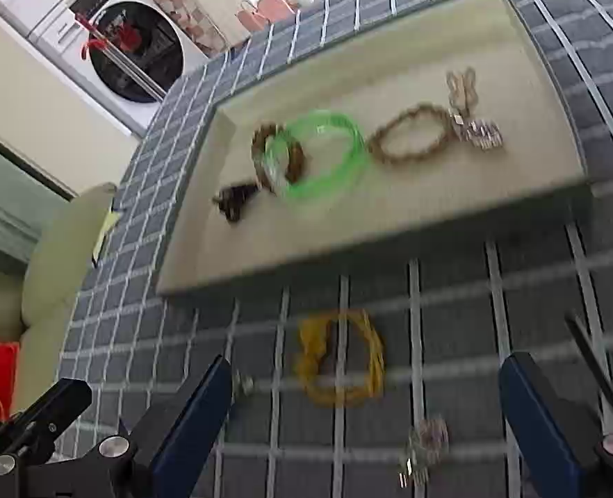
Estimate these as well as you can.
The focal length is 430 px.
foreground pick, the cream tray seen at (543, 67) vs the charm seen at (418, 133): the cream tray
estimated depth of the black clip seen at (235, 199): 32.8 cm
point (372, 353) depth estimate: 20.5 cm
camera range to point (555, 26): 24.2 cm
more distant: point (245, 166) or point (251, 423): point (245, 166)
